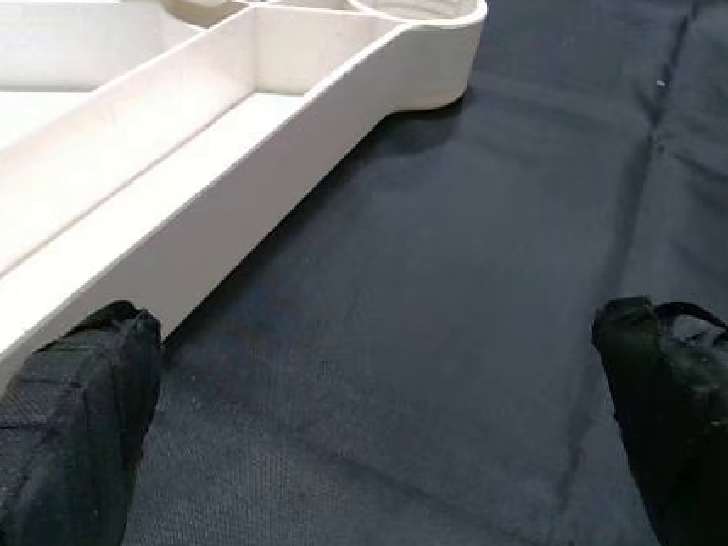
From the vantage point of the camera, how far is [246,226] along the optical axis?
18.9 cm

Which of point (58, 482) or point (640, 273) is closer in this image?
point (58, 482)

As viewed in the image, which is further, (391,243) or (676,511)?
(391,243)

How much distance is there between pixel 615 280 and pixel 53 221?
0.570ft

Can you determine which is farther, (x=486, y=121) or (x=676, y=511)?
(x=486, y=121)

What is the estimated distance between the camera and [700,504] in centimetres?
8.0

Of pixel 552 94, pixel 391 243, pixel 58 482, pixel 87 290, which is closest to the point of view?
pixel 58 482

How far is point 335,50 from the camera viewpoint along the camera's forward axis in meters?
0.27

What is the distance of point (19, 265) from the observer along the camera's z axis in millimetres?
189

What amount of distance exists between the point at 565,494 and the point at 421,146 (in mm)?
150

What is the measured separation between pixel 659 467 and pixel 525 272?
0.440ft

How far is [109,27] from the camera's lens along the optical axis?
0.27m

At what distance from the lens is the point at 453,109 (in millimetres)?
295

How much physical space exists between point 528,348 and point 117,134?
5.64 inches

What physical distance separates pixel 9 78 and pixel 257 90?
4.01 inches

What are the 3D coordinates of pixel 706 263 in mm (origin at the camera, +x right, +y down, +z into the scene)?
(113, -3, 232)

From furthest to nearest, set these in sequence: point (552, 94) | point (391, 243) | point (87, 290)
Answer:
1. point (552, 94)
2. point (391, 243)
3. point (87, 290)

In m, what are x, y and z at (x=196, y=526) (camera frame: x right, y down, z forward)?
(-0.036, 0.054, 0.144)

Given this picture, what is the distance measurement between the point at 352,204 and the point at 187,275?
83 mm

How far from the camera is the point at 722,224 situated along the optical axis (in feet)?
0.83

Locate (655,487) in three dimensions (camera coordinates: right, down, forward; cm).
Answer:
(3.7, 2.7, 8.9)

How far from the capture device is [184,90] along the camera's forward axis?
0.789 feet

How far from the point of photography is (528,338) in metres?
0.20
